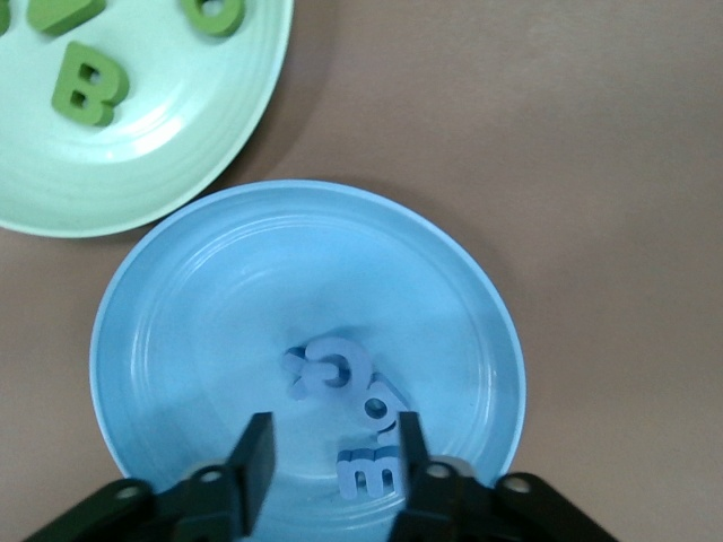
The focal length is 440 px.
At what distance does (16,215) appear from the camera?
0.178 m

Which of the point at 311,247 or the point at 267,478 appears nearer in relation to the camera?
the point at 267,478

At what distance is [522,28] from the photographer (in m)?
0.178

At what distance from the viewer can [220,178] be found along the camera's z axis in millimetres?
199

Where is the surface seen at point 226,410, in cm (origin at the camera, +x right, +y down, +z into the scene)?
(-7.1, 7.1, 22.3)

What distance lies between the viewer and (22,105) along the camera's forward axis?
18.9 cm

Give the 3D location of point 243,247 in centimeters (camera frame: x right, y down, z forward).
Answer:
(-5.5, -1.1, 19.9)

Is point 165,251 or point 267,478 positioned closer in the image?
point 267,478

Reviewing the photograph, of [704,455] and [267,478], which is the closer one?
[267,478]

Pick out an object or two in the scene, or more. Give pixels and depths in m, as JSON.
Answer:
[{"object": "green plate", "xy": [171, 147], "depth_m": 0.188}, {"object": "blue plate", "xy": [226, 328], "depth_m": 0.212}]

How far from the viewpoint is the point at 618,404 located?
8.41 inches

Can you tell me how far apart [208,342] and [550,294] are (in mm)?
166

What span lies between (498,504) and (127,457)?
182mm

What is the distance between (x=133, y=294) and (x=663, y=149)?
240mm

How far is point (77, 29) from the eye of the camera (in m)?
0.182

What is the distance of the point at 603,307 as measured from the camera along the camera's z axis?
0.203 m

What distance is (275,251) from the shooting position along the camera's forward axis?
0.662 ft

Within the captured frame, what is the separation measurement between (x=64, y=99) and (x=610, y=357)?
10.58 inches
